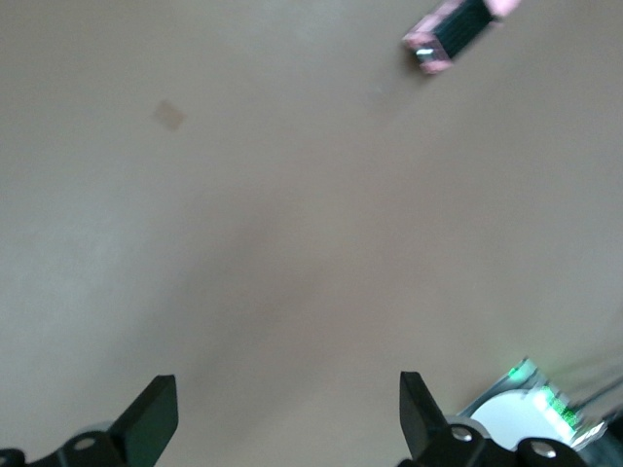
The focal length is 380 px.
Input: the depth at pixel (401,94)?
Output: 0.445m
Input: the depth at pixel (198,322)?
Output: 0.505m
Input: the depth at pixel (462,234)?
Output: 0.522m
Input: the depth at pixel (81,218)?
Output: 0.436m
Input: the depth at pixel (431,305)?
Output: 0.554m
